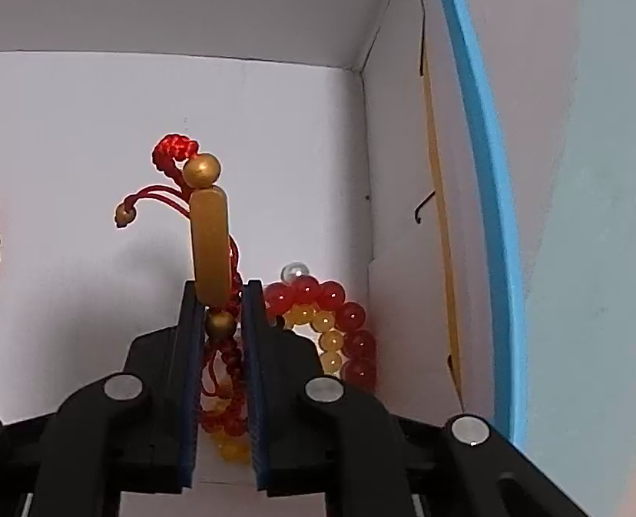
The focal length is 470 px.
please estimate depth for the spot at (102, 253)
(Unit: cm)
20.5 cm
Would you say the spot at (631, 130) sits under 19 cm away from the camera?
no
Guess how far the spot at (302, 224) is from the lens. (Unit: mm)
229 mm
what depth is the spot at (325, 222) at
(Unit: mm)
232 mm
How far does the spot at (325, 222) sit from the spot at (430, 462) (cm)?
16.7 cm
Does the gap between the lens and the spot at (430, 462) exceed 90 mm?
no
